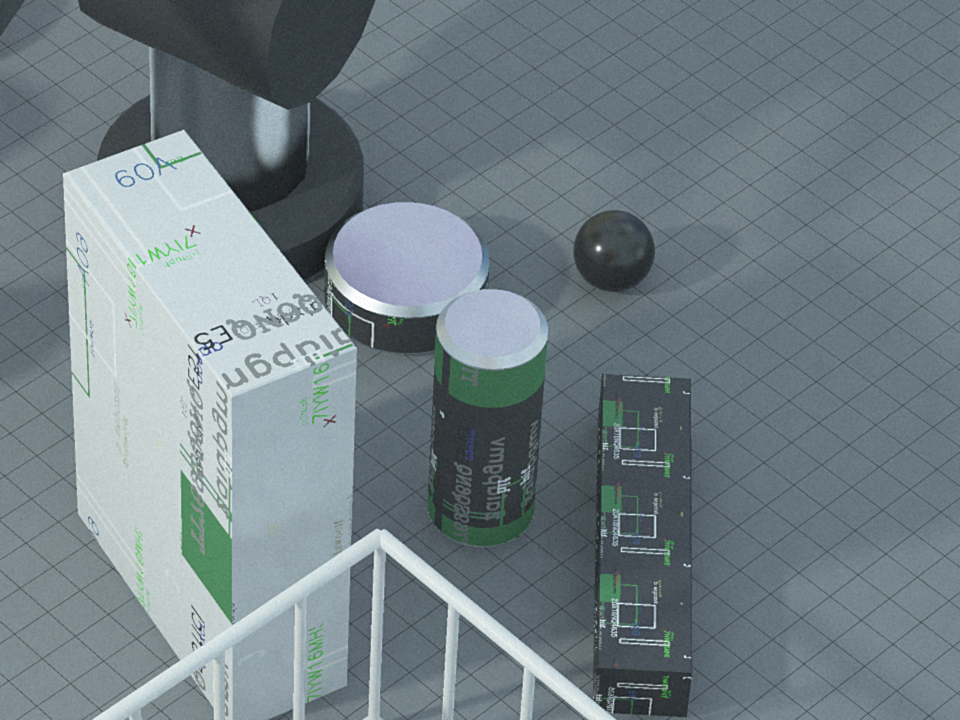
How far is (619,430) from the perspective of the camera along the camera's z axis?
1970 millimetres

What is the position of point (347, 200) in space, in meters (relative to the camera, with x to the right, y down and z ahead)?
(-0.069, -0.083, 2.079)

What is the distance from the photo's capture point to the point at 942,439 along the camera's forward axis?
6.637ft

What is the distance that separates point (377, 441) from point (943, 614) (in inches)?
11.70

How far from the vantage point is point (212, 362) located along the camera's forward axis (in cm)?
171.7

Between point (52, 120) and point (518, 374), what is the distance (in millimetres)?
408

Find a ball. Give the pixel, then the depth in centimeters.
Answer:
(614, 251), 205.7 centimeters

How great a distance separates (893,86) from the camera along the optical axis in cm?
221.0

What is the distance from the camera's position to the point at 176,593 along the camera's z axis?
1868mm

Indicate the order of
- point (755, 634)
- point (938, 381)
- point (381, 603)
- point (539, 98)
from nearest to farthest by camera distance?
point (381, 603) < point (755, 634) < point (938, 381) < point (539, 98)

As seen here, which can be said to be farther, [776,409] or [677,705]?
[776,409]

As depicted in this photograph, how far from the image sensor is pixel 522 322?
6.166ft

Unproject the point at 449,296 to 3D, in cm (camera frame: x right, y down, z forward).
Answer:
(-1.6, -3.2, 203.0)

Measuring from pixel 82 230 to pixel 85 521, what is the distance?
20.7 centimetres

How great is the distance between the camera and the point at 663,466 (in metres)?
1.954

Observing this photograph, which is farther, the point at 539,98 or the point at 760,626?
the point at 539,98

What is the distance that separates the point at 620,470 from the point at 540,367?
95 millimetres

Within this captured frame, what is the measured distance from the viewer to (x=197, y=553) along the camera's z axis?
1.819 metres
